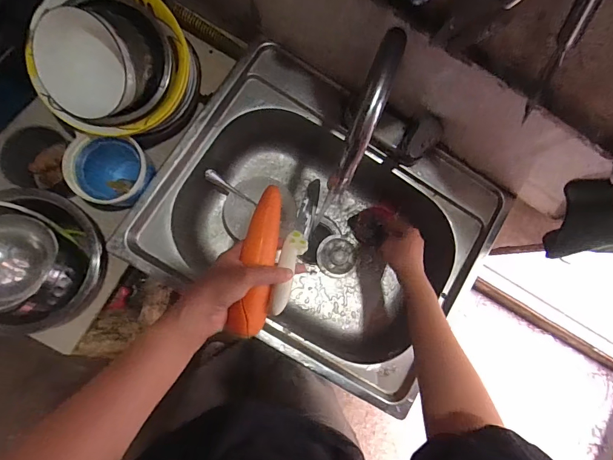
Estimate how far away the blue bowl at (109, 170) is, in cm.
58.5
